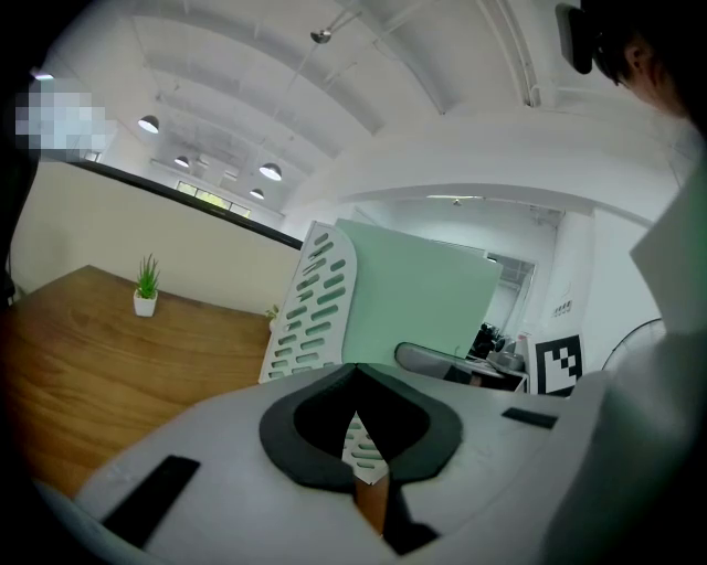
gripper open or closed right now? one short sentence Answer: The gripper is closed, with its black fingertips touching.
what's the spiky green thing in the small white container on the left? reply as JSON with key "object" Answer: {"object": "potted plant"}
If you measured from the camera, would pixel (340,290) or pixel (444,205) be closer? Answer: pixel (340,290)
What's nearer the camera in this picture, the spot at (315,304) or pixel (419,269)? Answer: pixel (419,269)
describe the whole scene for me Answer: A gripper points across a brown wood surface with a small potted plant on it, next to a white panel with slots and a large pale green panel. Behind is a bright white room with a high ceiling and hanging lamps, and a black-and-white square marker on the right. Part of a person's head shows in the top right corner.
